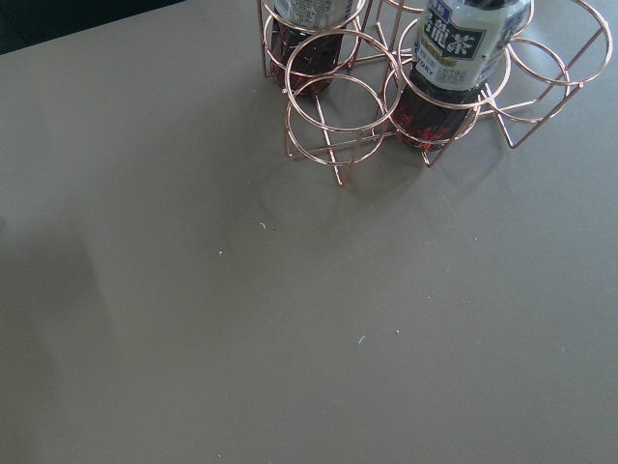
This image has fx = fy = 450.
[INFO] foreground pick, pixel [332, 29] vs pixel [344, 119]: pixel [332, 29]
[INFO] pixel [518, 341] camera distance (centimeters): 40.3
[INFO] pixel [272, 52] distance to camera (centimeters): 41.8
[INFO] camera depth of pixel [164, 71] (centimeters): 45.6
